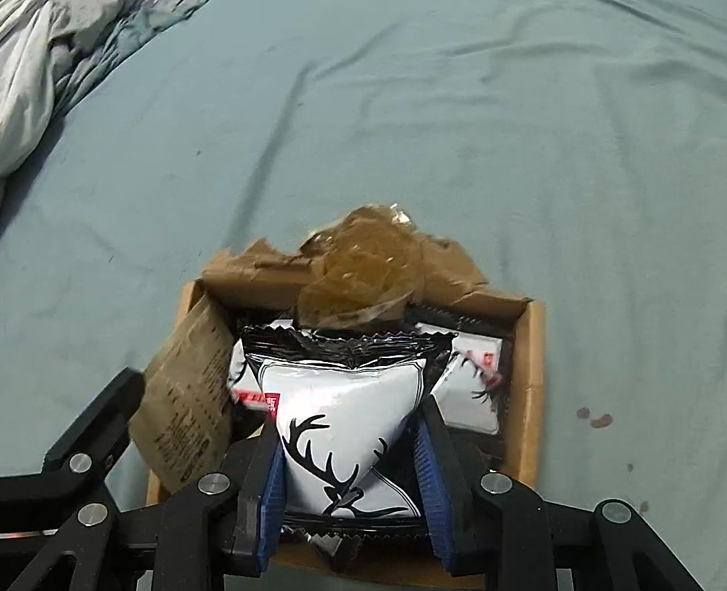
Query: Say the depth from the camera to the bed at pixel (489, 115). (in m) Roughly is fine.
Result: 0.30 meters
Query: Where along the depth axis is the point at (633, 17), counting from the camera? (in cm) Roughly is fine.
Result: 33 centimeters
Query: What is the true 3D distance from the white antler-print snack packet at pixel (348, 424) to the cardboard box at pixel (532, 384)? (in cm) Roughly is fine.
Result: 8 centimeters
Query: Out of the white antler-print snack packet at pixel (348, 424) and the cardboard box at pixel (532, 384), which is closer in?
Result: the white antler-print snack packet
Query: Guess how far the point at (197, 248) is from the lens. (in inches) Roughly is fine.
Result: 11 inches
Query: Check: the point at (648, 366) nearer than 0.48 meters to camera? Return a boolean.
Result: true
